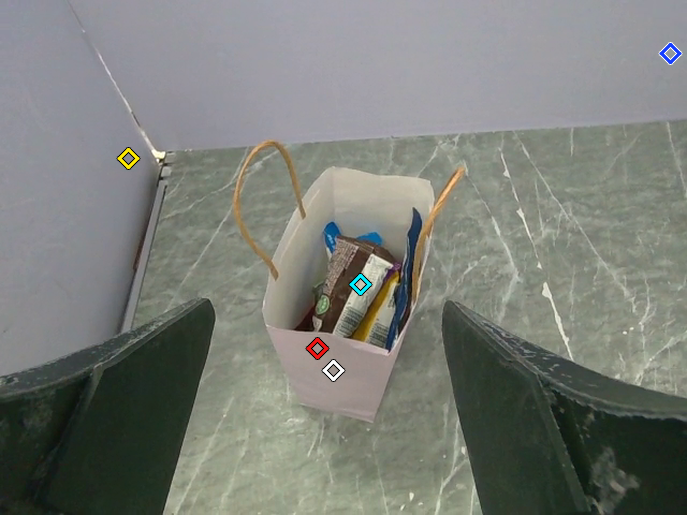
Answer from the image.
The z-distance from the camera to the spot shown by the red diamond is 28.5 cm.
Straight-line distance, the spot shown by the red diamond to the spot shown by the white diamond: 4.0 cm.
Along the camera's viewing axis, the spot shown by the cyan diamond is 34.7 cm out.
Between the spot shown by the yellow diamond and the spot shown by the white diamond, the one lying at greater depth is the spot shown by the yellow diamond.
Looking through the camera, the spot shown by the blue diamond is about 56.6 cm away.
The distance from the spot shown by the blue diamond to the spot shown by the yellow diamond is 75.9 cm.
